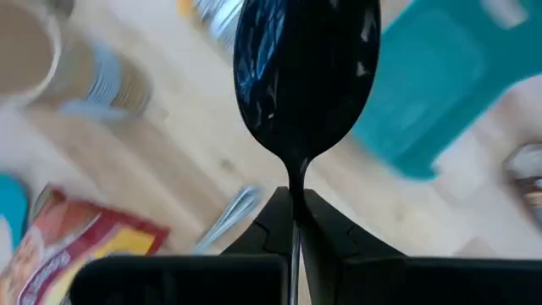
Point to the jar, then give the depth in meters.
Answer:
(80, 72), 0.158 meters

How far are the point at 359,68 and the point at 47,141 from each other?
0.949 feet

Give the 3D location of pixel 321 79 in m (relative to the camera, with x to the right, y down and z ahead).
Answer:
(0.015, -0.023, 0.085)

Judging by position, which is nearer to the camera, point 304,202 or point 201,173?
point 304,202

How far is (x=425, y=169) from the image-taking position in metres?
0.21

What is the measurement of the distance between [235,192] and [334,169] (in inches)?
3.70

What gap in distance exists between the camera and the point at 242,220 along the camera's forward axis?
25.7 cm

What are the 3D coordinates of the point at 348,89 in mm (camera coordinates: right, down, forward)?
(24, -20, 86)

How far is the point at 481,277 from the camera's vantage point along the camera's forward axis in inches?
1.37

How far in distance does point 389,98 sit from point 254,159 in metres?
0.14

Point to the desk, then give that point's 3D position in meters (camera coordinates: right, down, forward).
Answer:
(169, 161), at (-0.094, 0.007, 0.254)

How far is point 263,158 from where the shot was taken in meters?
0.26

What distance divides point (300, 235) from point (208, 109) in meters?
0.19

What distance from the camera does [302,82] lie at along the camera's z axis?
85 millimetres

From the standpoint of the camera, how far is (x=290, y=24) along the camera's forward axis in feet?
0.26

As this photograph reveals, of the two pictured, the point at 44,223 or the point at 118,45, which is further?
the point at 118,45

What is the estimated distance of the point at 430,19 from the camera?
9.60 inches

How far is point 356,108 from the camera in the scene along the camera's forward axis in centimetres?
8.9

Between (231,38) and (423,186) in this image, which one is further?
(423,186)
